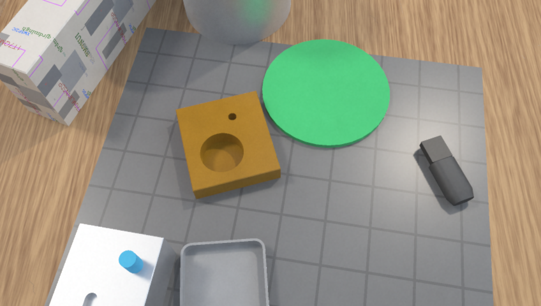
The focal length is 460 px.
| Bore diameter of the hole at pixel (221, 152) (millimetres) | 30 |
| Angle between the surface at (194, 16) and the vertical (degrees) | 0 |
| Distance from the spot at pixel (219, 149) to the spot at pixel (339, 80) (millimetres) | 107 |
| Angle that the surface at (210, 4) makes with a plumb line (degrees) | 0 |
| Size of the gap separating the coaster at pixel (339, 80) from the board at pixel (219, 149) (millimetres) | 4 |
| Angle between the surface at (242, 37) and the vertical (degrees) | 0 |
